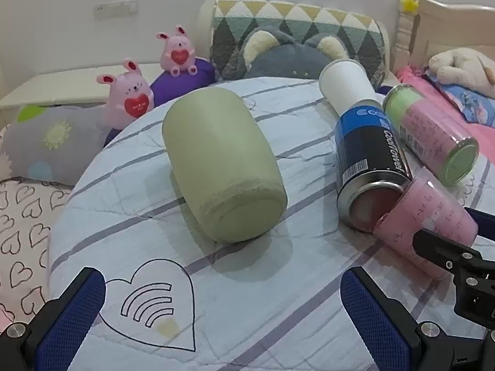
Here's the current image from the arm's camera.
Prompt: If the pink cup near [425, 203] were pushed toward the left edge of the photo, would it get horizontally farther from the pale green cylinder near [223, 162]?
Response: No

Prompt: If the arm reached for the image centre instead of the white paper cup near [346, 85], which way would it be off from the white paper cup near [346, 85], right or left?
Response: Left

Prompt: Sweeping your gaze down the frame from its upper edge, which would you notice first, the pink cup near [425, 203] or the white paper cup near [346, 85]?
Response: The white paper cup

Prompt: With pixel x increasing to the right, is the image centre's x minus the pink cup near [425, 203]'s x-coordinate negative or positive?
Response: Negative

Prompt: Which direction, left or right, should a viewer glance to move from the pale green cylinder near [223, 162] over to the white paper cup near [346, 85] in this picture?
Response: Right

